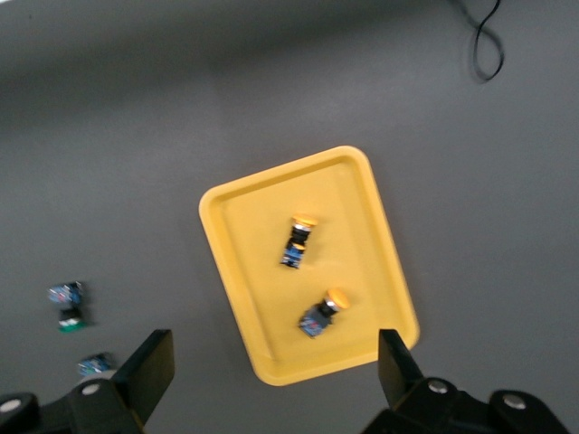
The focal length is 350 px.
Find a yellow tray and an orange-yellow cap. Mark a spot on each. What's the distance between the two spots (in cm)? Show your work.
Yellow tray: pixel (328, 185), depth ≈ 54.4 cm
Orange-yellow cap: pixel (336, 296), depth ≈ 54.6 cm
Offset across the image ≈ 17.2 cm
Depth offset = 54.6 − 54.4 = 0.2 cm
Straight-line distance = √(offset across the image² + depth offset²) = √(17.2² + 0.2²) = 17.2 cm
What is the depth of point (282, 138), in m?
0.541
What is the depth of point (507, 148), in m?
0.522
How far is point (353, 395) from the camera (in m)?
0.582
